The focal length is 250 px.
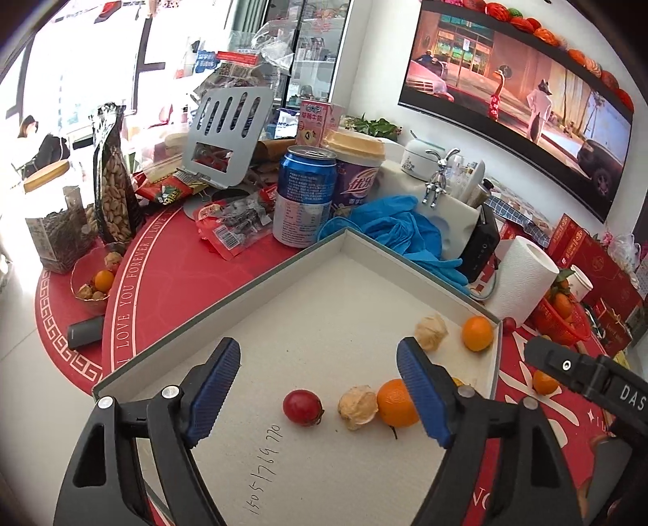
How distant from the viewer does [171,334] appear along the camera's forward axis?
0.138 meters

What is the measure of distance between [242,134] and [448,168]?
27.0 centimetres

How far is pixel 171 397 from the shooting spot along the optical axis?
0.210 ft

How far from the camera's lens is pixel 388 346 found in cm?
20.3

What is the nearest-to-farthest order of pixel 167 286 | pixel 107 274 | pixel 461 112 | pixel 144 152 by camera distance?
1. pixel 167 286
2. pixel 107 274
3. pixel 144 152
4. pixel 461 112

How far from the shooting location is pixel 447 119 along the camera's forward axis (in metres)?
1.321

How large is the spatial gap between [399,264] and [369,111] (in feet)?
6.457

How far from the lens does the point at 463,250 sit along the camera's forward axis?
11.65 inches

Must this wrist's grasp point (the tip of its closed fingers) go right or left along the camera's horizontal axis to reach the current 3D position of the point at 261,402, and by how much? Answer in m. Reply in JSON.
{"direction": "left", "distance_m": 0.037}

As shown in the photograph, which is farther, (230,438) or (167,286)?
(167,286)

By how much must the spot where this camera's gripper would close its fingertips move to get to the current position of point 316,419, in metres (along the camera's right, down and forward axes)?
(0.000, 0.052, 0.003)

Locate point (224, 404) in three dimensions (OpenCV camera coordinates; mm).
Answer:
(-61, 84, 140)

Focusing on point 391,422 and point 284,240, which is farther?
point 284,240

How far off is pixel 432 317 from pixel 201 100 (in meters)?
0.421

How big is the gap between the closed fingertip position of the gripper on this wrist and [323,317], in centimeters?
8.5

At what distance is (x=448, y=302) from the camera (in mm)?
237

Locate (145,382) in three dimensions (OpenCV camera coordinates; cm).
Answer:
(-11.8, 7.2, 12.9)

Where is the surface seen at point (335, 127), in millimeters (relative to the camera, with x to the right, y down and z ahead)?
(23, -196, 286)

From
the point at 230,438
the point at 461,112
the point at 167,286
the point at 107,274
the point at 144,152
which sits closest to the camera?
the point at 230,438

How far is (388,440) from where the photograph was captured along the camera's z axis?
0.138m

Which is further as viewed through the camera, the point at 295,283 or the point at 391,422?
the point at 295,283

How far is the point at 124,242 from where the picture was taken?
0.936ft

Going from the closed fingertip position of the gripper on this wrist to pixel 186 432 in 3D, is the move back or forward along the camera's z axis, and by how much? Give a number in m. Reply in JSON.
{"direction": "back", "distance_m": 0.076}

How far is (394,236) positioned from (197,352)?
239 mm

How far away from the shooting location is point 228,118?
254mm

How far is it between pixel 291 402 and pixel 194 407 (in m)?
0.081

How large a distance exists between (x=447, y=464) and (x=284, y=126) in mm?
2031
